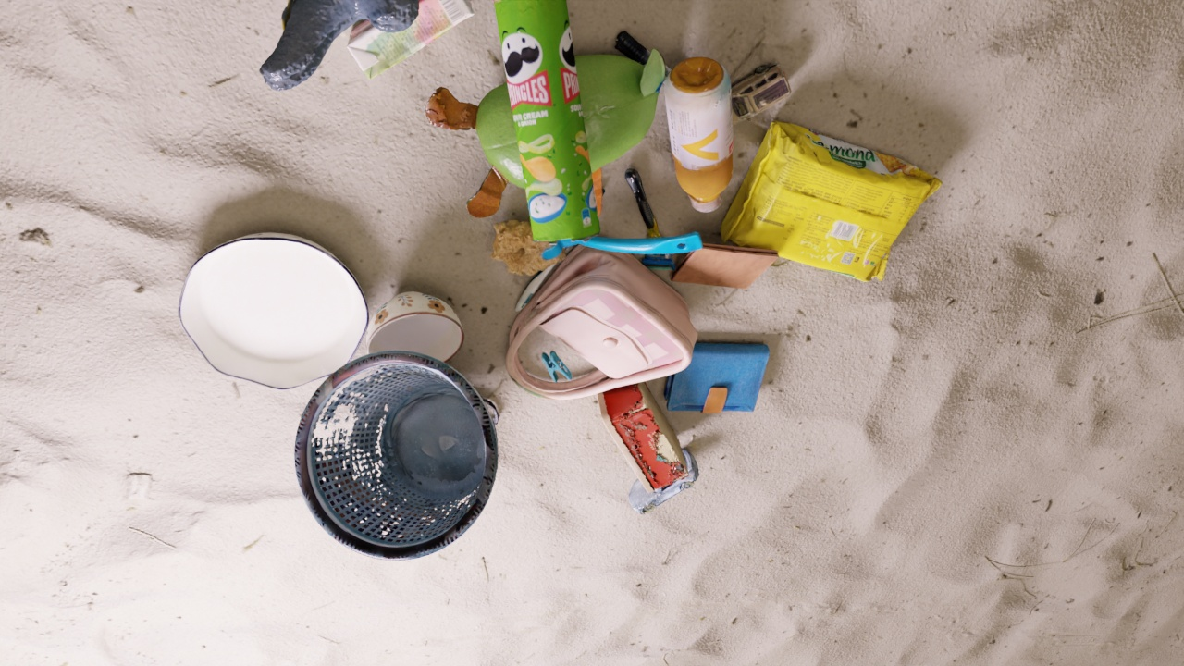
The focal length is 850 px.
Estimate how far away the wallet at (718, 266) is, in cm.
103.0
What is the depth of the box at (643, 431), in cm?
116.3
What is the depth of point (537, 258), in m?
0.923
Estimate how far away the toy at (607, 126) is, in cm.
89.0
